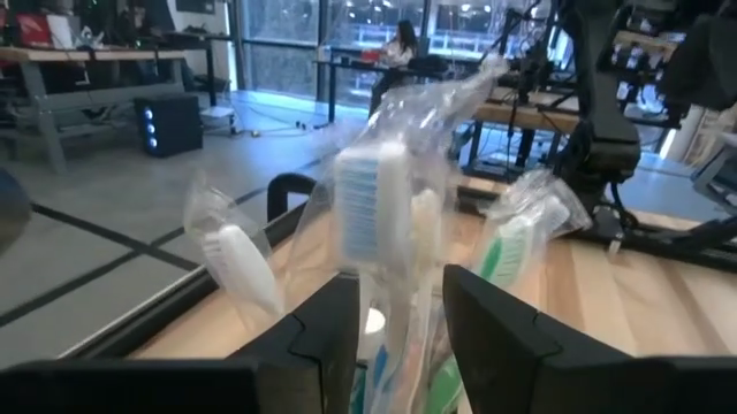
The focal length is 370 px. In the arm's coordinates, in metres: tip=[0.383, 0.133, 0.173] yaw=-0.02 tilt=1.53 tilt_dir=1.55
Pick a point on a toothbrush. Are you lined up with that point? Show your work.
Toothbrush: pixel (257, 280)
Going straight down, the gripper lands: below the image
Gap right in the image ≈ -0.048 m
Gap up in the image ≈ 0.016 m
Image right, in the arm's axes = (cos(yaw), sin(yaw)) = (cos(-0.02), sin(-0.02)) = (1.000, -0.020)
Image up, in the arm's axes = (-sin(yaw), cos(yaw)) = (0.020, 1.000)
Move = gap right × image right + gap up × image up = -0.048 × (1.000, -0.020) + 0.016 × (0.020, 1.000) = (-0.048, 0.017) m
Goal = tip + move = (0.383, 0.133) + (-0.048, 0.017) = (0.335, 0.150) m
Distance to move = √((-0.048)² + 0.017²) = 0.051 m
Lined up (within 0.02 m)? 0.051 ≥ 0.02, so no
